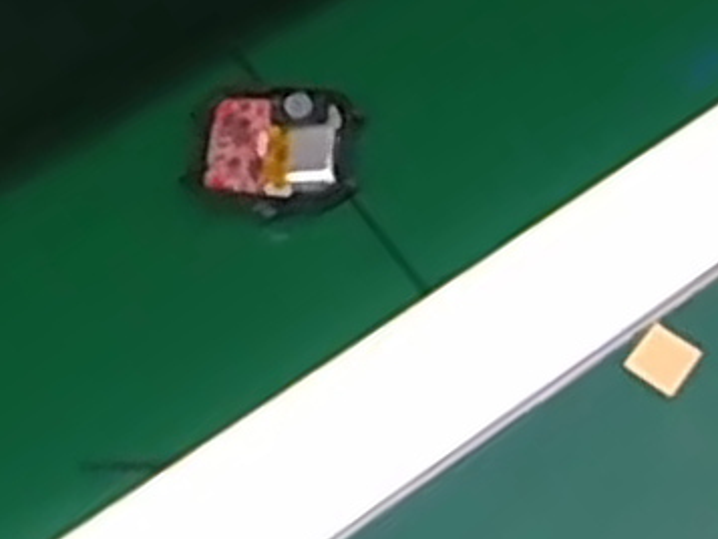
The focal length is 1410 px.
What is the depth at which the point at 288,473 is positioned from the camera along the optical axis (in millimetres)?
968

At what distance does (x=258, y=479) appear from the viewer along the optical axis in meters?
0.97

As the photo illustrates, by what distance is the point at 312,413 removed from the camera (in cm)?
97.1

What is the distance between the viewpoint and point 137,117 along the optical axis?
3.644 ft

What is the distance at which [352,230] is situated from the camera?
3.676 ft

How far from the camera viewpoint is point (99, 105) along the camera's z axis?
1.11 metres

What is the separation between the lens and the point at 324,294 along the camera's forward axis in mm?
1084

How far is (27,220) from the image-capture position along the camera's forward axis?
1.04 meters

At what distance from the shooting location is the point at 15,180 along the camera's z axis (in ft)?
3.52
